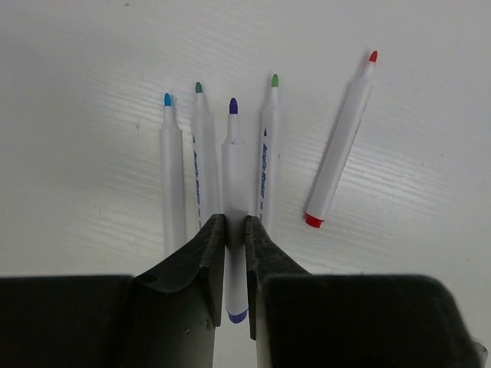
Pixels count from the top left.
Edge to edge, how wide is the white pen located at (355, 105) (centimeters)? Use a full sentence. The real width of the white pen located at (355, 105) is roughly 1.3 centimeters.
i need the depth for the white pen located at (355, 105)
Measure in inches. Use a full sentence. From the viewpoint of this photo, the white pen located at (355, 105) is 7.2 inches away.
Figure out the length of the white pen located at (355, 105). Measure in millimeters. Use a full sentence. At its longest, the white pen located at (355, 105) measures roughly 112 millimeters.
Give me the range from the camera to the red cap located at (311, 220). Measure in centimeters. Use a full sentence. The z-distance from the camera to the red cap located at (311, 220) is 19.5 centimeters.
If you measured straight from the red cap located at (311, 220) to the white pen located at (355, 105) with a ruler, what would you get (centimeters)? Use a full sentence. Taking depth into account, the red cap located at (311, 220) and the white pen located at (355, 105) are 7.7 centimeters apart.
